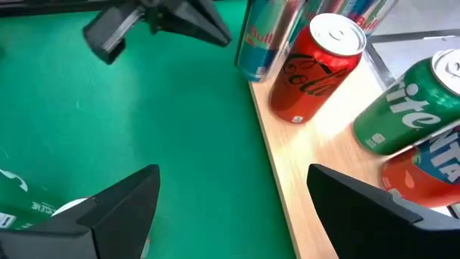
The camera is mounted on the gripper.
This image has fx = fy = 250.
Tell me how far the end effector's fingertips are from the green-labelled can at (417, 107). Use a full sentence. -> The green-labelled can at (417, 107) lies roughly 0.23 m from the fingertips.
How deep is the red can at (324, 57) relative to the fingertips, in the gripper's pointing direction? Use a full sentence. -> In the gripper's forward direction, the gap from the tips to the red can at (324, 57) measures 0.14 m.
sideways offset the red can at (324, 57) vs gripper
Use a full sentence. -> The off-center distance of the red can at (324, 57) from the gripper centerline is 0.09 m to the right.
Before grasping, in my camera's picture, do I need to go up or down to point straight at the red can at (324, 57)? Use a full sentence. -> To point straight at the red can at (324, 57), the robot's hand shifts in its camera picture up.
